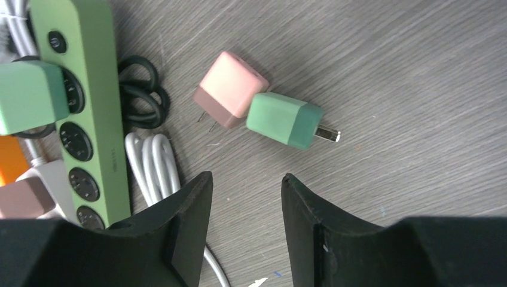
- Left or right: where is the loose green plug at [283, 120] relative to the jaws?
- right
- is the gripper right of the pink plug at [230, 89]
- yes
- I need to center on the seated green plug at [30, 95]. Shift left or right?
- left
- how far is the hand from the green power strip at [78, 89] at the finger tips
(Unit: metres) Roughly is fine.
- approximately 0.14 m
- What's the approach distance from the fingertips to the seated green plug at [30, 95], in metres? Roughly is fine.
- approximately 0.05 m
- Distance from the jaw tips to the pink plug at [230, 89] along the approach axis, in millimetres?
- approximately 70 mm
